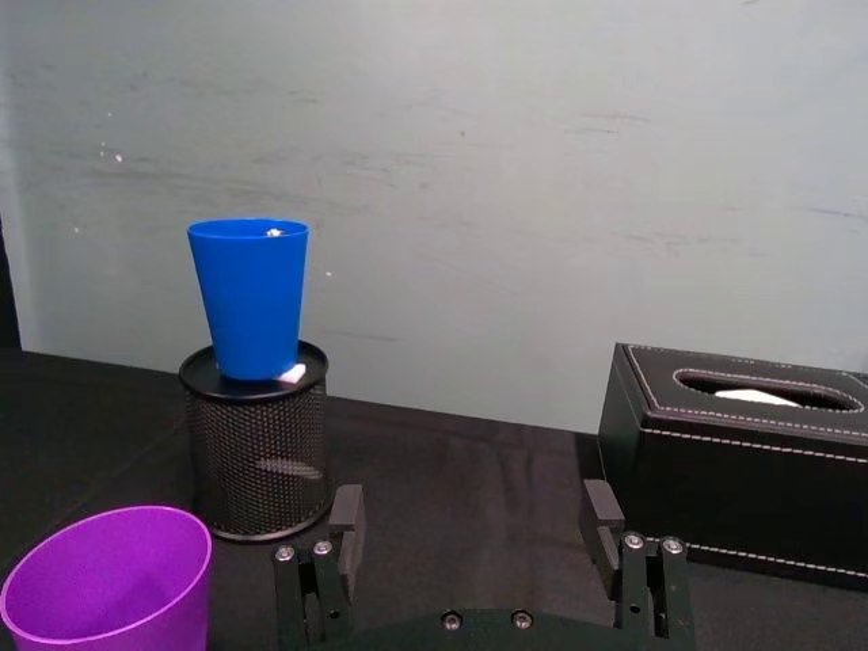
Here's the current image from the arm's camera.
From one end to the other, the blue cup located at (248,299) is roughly 9.5 centimetres.
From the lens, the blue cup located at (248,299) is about 27.2 centimetres away.
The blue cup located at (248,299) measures 5.2 centimetres across.
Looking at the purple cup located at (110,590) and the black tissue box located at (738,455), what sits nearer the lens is the purple cup.
